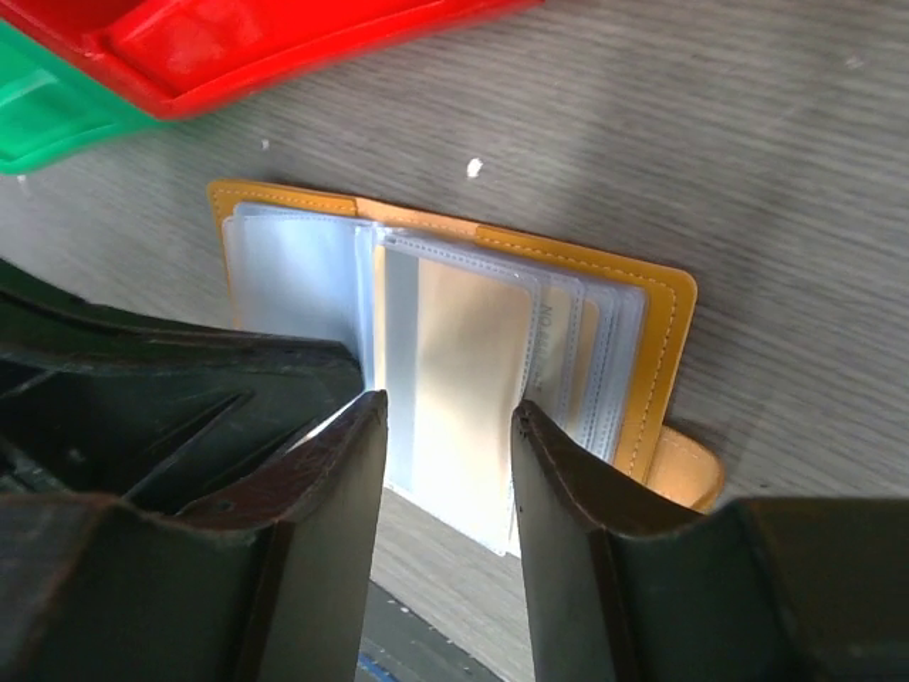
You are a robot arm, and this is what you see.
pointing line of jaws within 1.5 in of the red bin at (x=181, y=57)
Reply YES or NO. NO
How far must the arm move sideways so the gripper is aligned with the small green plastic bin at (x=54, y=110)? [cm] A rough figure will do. Roughly 12 cm left.
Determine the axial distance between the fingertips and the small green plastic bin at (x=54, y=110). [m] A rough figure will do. About 0.08 m.
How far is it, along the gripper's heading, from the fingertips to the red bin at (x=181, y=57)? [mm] It's 55 mm.
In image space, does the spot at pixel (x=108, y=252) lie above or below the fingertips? The spot at pixel (x=108, y=252) appears above the fingertips in the image.
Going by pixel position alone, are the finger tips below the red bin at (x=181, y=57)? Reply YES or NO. YES.
